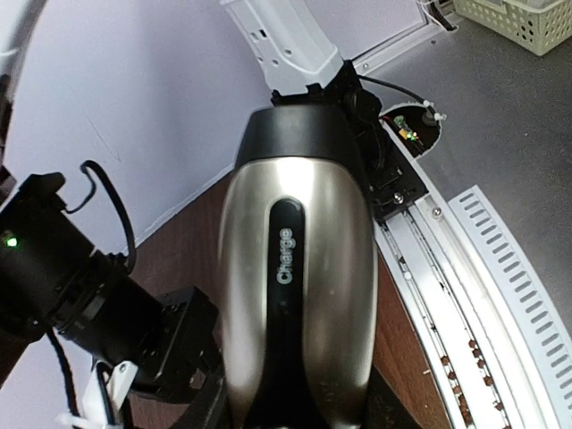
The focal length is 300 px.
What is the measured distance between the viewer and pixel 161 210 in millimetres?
634

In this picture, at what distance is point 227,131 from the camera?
0.540 metres

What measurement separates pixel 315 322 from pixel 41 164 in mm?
684

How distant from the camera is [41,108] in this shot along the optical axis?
38.5 cm

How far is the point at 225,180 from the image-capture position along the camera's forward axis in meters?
0.534

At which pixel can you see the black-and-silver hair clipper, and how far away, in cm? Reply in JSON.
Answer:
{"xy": [299, 294], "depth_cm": 5.5}

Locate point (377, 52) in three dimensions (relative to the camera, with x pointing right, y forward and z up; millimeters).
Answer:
(149, 462, 304)

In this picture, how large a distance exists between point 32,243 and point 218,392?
12.1 centimetres

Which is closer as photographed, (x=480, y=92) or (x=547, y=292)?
(x=547, y=292)

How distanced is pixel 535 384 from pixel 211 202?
1.753 feet

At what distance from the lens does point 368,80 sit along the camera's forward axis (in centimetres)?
42.5

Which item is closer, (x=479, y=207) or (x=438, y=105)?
(x=479, y=207)

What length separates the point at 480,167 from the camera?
286 millimetres

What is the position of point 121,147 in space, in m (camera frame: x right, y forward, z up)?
(-0.332, 0.506, 0.146)

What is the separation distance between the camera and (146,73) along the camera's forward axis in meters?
0.414

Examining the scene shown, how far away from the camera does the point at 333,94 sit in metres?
0.249

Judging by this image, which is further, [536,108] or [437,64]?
[437,64]

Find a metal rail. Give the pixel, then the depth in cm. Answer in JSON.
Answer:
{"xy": [446, 294], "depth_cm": 25.9}

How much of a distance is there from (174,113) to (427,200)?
17.19 inches
